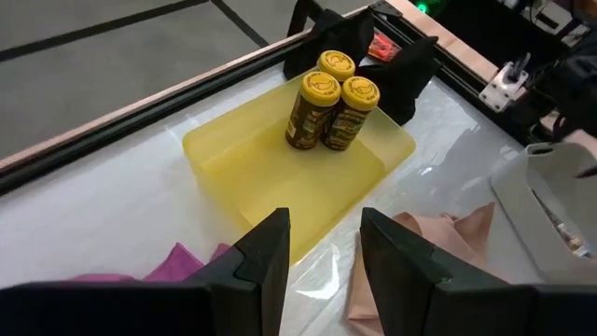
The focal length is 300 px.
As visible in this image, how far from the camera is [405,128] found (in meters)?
0.52

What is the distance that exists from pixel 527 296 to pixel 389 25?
2.342ft

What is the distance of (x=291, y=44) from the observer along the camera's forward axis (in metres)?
0.54

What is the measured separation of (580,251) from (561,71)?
264 millimetres

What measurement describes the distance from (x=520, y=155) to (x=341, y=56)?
1.023 feet

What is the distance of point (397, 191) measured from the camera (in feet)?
1.48

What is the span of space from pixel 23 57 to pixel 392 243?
194.2 cm

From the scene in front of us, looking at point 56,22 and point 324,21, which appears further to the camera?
point 56,22

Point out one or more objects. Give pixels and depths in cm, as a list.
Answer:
- yellow tray (249, 160): 41.7 cm
- yellow-lid jars (333, 101): 36.1 cm
- pink cloth (182, 263): 28.7 cm

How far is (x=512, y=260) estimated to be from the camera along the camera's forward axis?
437 mm

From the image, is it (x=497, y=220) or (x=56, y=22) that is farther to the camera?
(x=56, y=22)

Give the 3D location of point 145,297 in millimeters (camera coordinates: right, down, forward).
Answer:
(-17, 14, 34)

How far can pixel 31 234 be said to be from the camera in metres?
0.31

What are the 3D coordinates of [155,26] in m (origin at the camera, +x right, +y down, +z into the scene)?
(-0.824, -0.818, 1.698)

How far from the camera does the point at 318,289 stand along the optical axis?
1.163 feet

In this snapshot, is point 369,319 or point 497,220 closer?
point 369,319

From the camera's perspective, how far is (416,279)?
6.6 cm

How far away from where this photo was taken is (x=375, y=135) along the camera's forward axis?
0.46 meters
